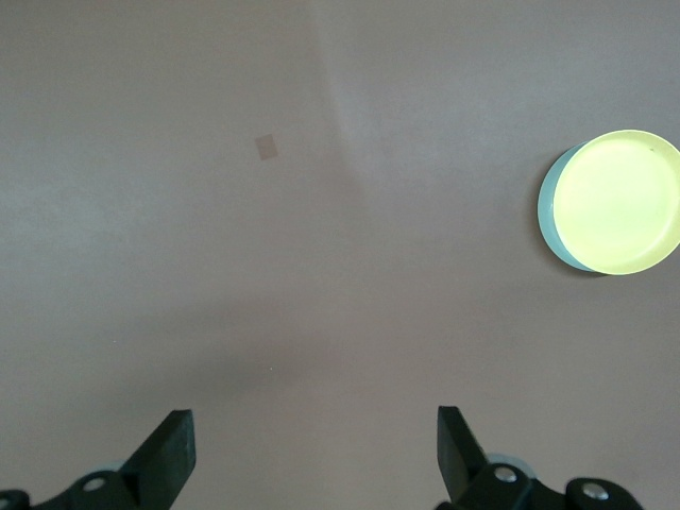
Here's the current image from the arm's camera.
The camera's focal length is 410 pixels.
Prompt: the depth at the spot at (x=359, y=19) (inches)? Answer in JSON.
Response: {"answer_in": 20.7}

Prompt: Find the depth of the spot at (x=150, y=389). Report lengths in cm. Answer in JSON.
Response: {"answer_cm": 58.3}

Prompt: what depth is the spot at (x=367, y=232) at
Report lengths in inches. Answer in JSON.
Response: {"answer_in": 22.0}

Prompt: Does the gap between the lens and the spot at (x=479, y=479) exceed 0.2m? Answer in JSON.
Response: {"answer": false}

